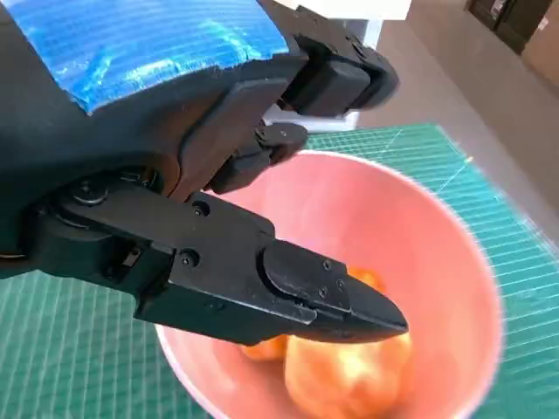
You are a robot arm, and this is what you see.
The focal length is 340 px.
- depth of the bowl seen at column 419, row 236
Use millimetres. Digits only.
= 243
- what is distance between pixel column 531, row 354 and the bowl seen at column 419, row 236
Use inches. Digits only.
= 5.4
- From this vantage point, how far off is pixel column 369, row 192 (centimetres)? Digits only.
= 26.8
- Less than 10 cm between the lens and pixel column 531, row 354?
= no
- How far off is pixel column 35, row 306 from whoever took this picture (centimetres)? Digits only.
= 27.4
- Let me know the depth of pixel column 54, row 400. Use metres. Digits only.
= 0.231
